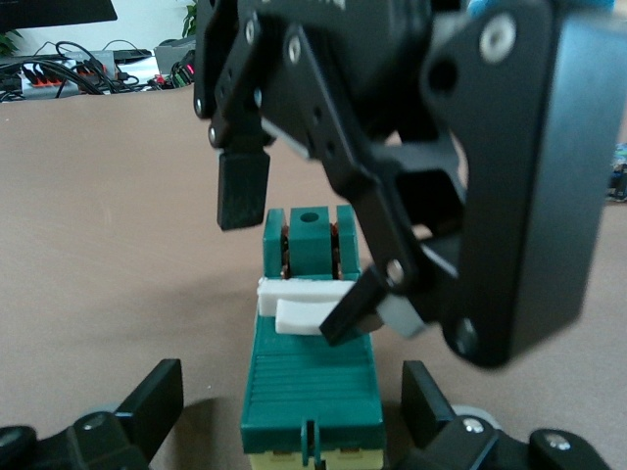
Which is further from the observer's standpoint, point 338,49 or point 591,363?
point 591,363

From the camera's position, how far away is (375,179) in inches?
3.49

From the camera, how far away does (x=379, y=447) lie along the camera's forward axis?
0.370 ft

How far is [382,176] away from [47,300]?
0.692 ft

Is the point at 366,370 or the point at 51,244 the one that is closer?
the point at 366,370

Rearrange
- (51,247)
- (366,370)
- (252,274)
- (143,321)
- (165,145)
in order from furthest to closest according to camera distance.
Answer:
(165,145)
(51,247)
(252,274)
(143,321)
(366,370)

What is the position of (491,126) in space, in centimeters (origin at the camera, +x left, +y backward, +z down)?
(-3.0, -6.5, -1.9)

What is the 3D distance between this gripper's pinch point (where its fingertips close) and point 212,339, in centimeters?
4.5

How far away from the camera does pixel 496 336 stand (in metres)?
0.07

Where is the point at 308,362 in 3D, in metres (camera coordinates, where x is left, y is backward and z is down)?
(0.003, -0.126, 0.041)

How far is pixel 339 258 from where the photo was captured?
0.533ft

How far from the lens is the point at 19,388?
164 millimetres

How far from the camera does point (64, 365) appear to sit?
172mm

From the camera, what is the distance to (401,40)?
0.08 meters

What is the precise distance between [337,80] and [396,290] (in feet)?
0.17

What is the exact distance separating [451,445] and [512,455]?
0.060 ft

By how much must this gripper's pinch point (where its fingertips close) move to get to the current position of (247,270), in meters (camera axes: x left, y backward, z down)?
(0.030, -0.059, -0.044)

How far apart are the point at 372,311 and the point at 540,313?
0.05 m

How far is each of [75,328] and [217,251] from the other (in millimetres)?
86

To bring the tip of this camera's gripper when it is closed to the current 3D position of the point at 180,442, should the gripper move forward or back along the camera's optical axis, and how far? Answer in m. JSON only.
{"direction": "back", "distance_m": 0.025}

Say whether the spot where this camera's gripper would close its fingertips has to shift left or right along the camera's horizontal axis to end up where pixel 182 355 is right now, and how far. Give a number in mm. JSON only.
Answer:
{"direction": "left", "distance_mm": 51}

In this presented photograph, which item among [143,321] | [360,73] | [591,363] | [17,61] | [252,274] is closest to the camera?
[360,73]

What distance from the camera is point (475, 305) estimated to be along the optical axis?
77 millimetres

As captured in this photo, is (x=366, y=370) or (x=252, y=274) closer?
(x=366, y=370)

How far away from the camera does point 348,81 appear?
0.299 ft

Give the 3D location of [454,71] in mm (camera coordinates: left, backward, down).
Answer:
(-26, -71, -31)

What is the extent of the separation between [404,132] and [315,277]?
74 mm
